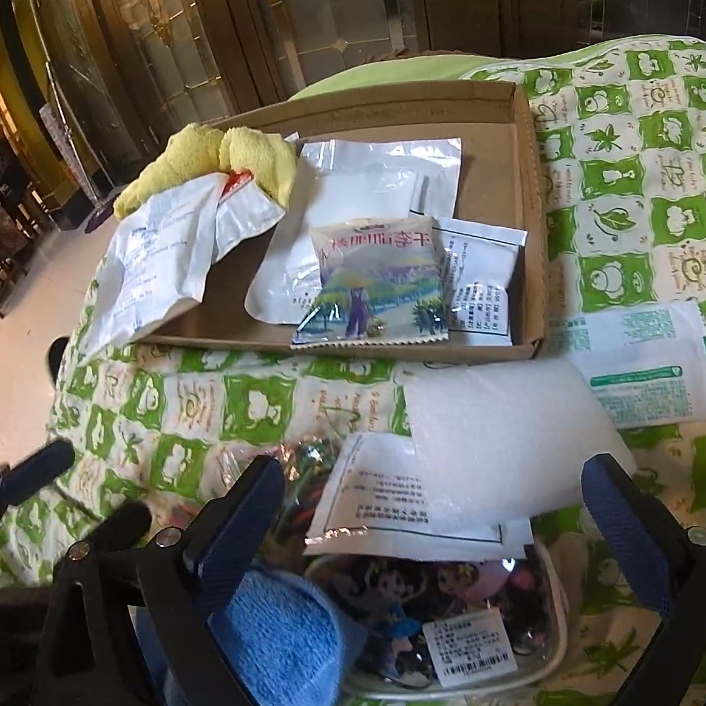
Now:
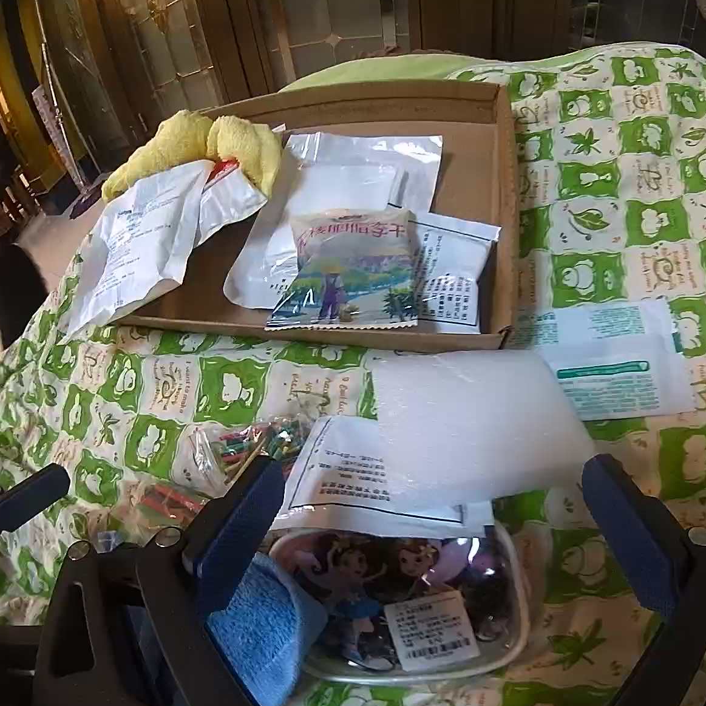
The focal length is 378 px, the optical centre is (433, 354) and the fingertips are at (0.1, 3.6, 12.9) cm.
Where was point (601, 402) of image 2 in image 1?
[636, 409]
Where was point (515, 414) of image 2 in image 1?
[550, 427]
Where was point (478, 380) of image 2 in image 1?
[511, 392]
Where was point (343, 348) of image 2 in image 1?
[371, 361]
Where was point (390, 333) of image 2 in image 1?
[421, 348]
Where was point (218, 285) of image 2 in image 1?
[239, 300]
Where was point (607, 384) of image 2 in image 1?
[641, 391]
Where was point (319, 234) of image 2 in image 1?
[341, 246]
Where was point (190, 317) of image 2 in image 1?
[212, 335]
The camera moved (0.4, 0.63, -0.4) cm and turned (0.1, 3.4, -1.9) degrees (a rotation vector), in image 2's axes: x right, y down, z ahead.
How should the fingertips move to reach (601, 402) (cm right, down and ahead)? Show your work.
Same point in image 1: (636, 409)
Lens distortion: too large to triangulate
Depth by eye ≈ 16.7 cm
Right of the camera ≈ 8.0 cm
Down from the camera ≈ 2.3 cm
Offset = (right, down, depth) - fingertips = (8.0, 2.3, 16.7) - (0.1, 3.6, 12.9) = (7.9, -1.3, 3.8) cm
Between the fingers? no
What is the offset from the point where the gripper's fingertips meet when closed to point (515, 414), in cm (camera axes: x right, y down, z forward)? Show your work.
Same point in image 1: (550, 427)
Lens distortion: too large to triangulate
Depth by eye ≈ 14.5 cm
Right of the camera = (x - centre x) * depth / focal length = (515 - 433) * 14.5 / 378 = 3.1 cm
Down from the camera = (y - centre y) * depth / focal length = (414 - 354) * 14.5 / 378 = 2.3 cm
Offset = (right, down, depth) - fingertips = (3.1, 2.3, 14.5) - (0.1, 3.6, 12.9) = (3.0, -1.3, 1.6) cm
Between the fingers? no
